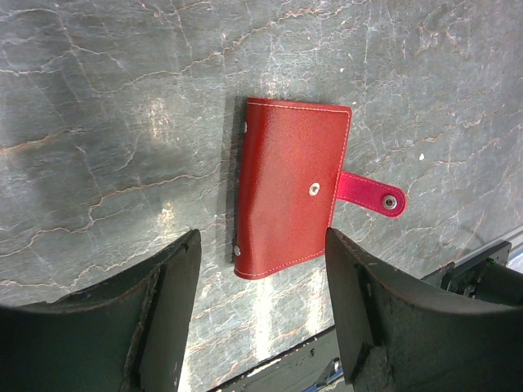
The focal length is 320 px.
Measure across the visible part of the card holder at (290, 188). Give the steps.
Actual size ≈ 10.2 cm
Edges: (316, 256), (330, 105)
Size in pixels = √((330 − 316)² + (256 − 105)²) = 152 px
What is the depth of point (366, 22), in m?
0.207
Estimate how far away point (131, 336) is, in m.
0.072
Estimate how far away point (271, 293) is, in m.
0.233
